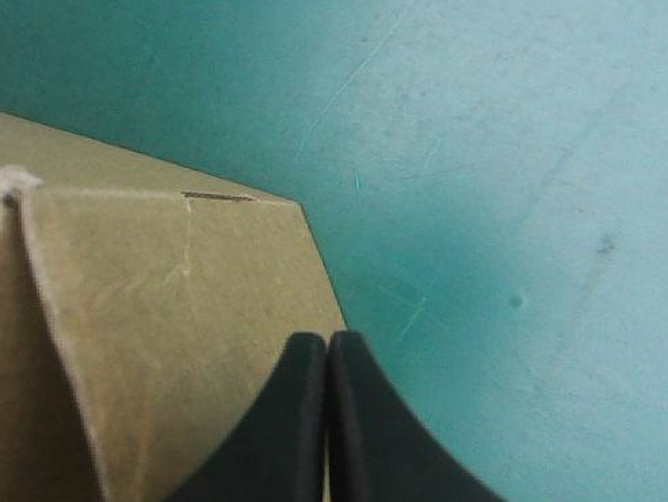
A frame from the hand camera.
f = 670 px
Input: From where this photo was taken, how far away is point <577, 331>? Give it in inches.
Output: Estimated at 10.1 inches.
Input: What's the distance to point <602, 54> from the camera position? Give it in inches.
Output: Depth: 9.7 inches.
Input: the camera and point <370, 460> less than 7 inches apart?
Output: yes
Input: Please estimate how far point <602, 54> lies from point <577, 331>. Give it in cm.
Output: It's about 10.2 centimetres.
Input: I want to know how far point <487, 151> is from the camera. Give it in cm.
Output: Around 25.5 centimetres.
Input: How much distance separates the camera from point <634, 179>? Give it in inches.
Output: That's 9.8 inches.
